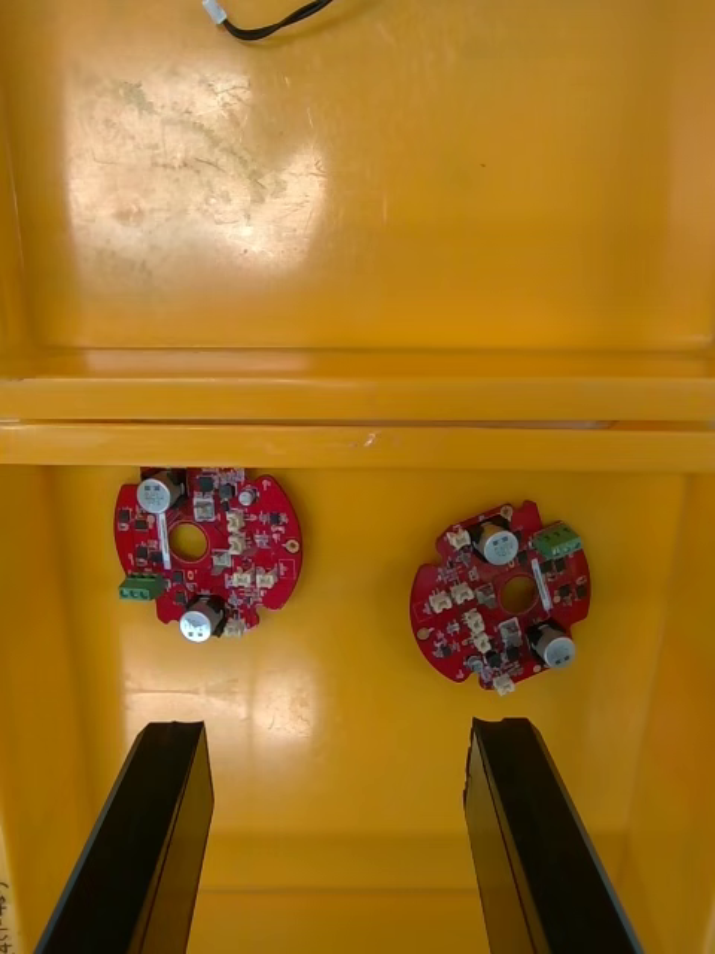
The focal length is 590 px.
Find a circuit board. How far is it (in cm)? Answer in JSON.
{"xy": [462, 614], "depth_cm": 27.6}
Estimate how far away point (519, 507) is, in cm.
27.7
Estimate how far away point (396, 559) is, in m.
0.283
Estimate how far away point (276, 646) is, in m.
0.295
